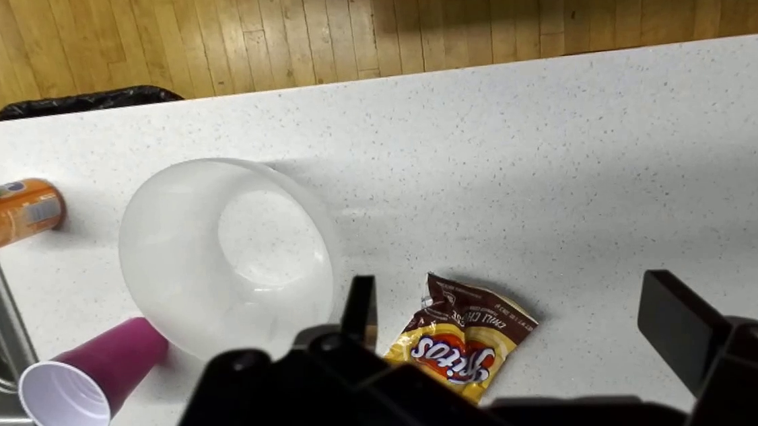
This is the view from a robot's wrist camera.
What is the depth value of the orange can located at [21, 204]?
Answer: 48.0 centimeters
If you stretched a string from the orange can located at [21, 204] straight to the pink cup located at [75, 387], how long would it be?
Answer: 19.3 centimeters
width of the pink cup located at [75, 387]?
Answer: 7.8 centimeters
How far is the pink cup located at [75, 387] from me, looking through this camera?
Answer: 50.7 centimeters
